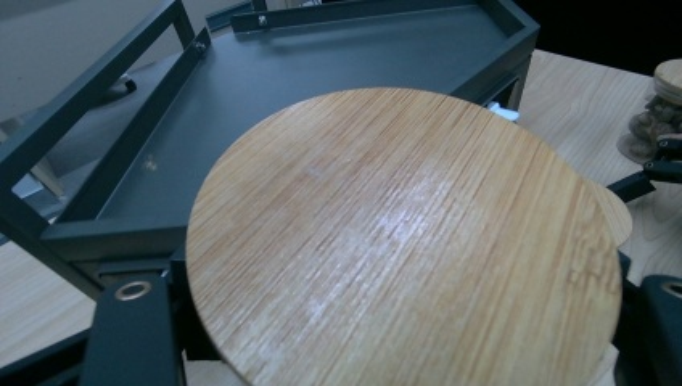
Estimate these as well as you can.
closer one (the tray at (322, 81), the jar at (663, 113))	The tray
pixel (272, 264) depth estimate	6.6 cm
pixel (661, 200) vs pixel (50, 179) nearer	Pixel (661, 200)
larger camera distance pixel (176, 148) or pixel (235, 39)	Pixel (235, 39)
